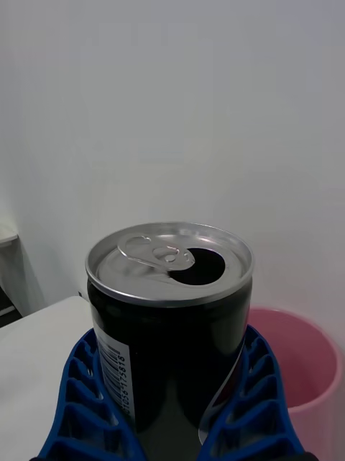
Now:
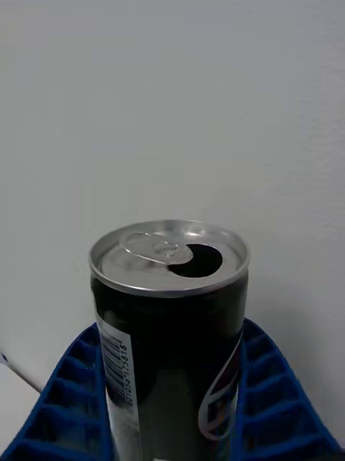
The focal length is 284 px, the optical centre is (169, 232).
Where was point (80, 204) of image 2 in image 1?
[134, 183]
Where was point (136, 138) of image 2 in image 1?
[158, 154]
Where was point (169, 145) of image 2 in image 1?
[169, 158]
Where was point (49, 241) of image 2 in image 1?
[118, 204]
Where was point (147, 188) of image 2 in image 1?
[161, 175]
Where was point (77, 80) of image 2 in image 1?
[136, 129]
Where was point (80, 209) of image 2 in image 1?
[134, 186]
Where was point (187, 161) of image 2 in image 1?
[175, 164]
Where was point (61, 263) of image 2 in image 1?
[123, 216]
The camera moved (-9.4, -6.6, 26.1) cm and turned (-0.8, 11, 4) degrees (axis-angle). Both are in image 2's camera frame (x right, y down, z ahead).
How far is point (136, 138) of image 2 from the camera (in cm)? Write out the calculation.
Match in image 1: (158, 154)
Lens distortion: small
With the camera's turn undone = (158, 154) rotated by (0.8, -11, -4) degrees = (96, 150)
Shift in x = 96 − 136 = -40 px
Pixels from centre = 96 − 169 = -73 px
Depth = (focal length × move right − pixels from centre × move ahead) / shift = (284 × (-9.4) − (-73) × 26.1) / (-40) = (-2669.6 − (-1905.3)) / (-40) = -764.3 / (-40) = 19.1 cm
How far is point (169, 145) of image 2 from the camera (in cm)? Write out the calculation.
Match in image 1: (169, 158)
Lens distortion: small
With the camera's turn undone = (169, 158) rotated by (0.8, -11, -4) degrees = (108, 154)
Shift in x = 108 − 169 = -61 px
Pixels from centre = 108 − 169 = -61 px
Depth = (focal length × move right − pixels from centre × move ahead) / shift = (284 × (-9.4) − (-61) × 26.1) / (-61) = (-2669.6 − (-1592.1)) / (-61) = -1077.5 / (-61) = 17.7 cm
